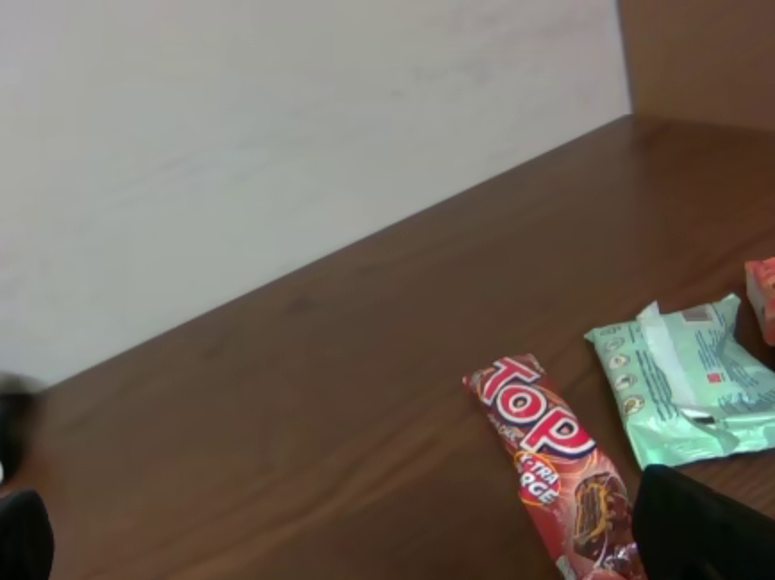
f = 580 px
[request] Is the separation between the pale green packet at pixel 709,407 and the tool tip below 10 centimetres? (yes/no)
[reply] no
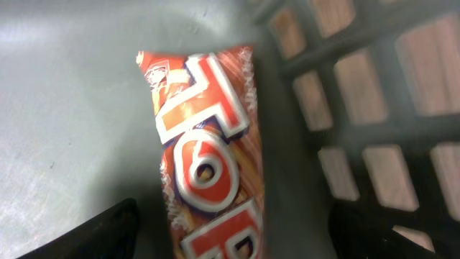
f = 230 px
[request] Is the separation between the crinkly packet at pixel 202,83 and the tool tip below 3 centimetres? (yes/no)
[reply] no
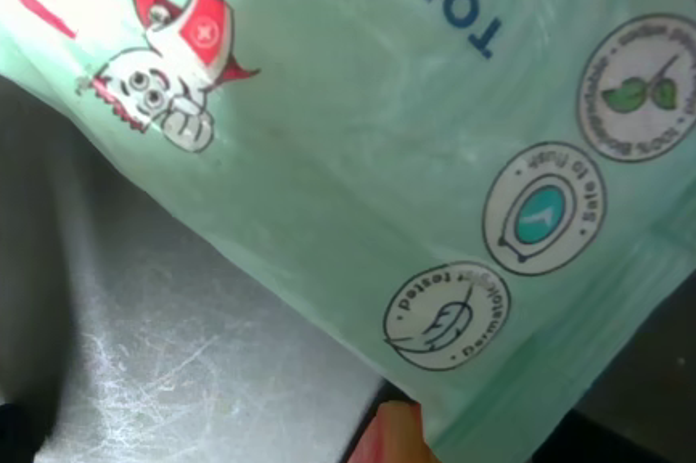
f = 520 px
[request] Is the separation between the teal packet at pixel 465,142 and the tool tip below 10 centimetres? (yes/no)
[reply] yes
